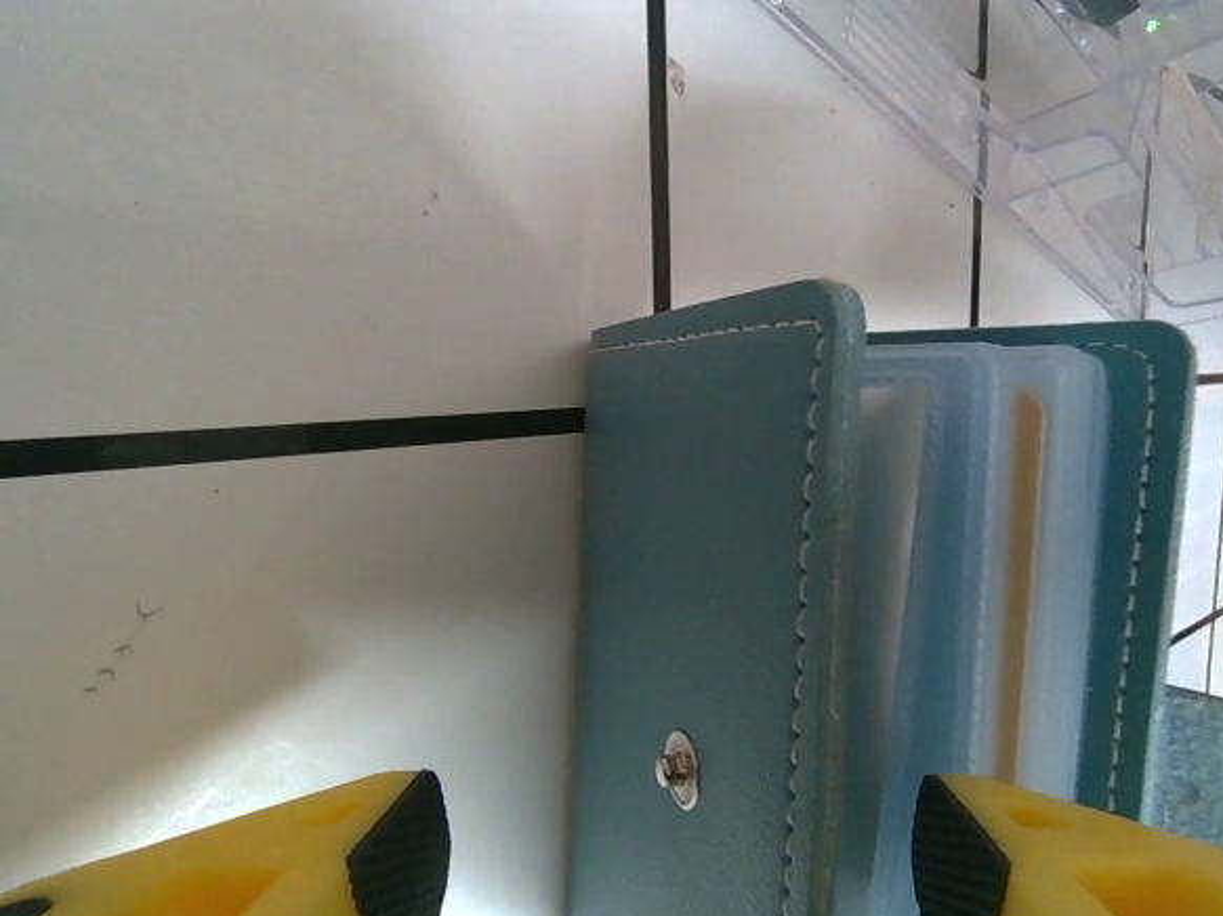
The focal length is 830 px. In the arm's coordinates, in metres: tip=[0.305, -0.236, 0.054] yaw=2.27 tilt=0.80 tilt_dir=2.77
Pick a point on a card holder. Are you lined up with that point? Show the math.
Card holder: pixel (814, 492)
Spot straight below the gripper: (681, 811)
Error right in the image ≈ 0.004 m
Error up in the image ≈ 0.037 m
Image right, in the arm's axes = (cos(yaw), sin(yaw)) = (cos(2.27), sin(2.27)) = (-0.644, 0.765)
Image up, in the arm's axes = (-sin(yaw), cos(yaw)) = (-0.765, -0.644)
Move = error right × image right + error up × image up = 0.004 × (-0.644, 0.765) + 0.037 × (-0.765, -0.644) = (-0.031, -0.021) m
New position = tip + move = (0.305, -0.236) + (-0.031, -0.021) = (0.274, -0.257) m
Distance to move = √((-0.031)² + (-0.021)²) = 0.037 m
Lined up (within 0.02 m)? 0.037 ≥ 0.02, so no
